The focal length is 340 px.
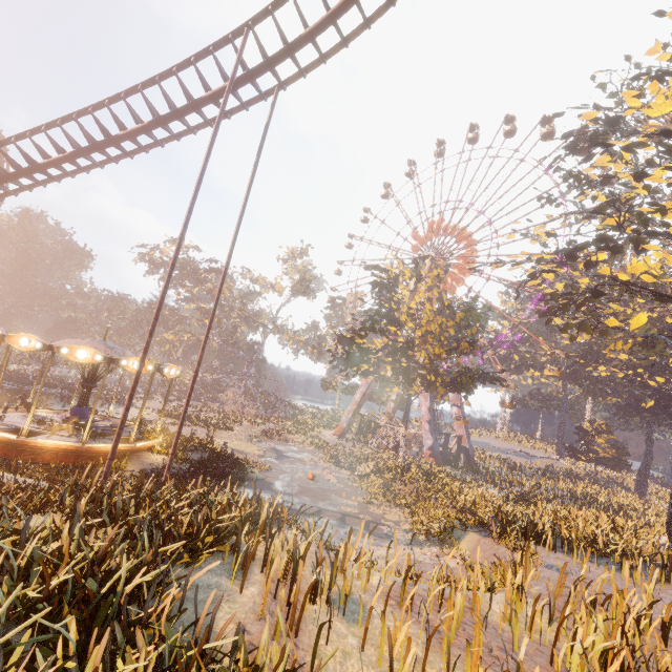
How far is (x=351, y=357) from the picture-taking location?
1097 inches

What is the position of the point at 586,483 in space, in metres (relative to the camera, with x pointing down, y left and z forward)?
(19.09, -32.40, 43.47)

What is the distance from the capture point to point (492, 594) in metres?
8.41

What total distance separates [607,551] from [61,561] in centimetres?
1905

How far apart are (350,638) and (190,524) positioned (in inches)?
172

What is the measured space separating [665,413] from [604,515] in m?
34.7

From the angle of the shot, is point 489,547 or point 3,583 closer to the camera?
point 3,583

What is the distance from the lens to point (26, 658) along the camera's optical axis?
322cm

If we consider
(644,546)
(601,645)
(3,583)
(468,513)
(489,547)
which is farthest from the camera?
(644,546)

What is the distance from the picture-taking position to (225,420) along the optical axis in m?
38.9

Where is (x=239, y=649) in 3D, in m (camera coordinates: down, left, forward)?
(4.04, 1.24, 4.33)

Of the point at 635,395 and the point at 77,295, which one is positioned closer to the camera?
the point at 635,395

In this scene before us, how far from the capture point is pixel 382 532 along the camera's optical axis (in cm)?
1609

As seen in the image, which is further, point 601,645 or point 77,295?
point 77,295

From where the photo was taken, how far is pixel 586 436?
143 ft

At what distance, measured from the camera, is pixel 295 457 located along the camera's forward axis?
1160 inches

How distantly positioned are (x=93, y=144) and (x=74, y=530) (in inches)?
637

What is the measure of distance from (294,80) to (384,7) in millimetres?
3973

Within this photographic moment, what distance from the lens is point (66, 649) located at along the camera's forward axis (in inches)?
179

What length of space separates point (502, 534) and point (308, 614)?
36.1 feet

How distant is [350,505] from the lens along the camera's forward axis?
1920cm

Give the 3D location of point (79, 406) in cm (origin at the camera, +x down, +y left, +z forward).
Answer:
(345, 1251, 1638)

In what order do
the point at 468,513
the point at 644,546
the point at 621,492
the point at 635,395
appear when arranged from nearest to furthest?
the point at 468,513, the point at 644,546, the point at 621,492, the point at 635,395
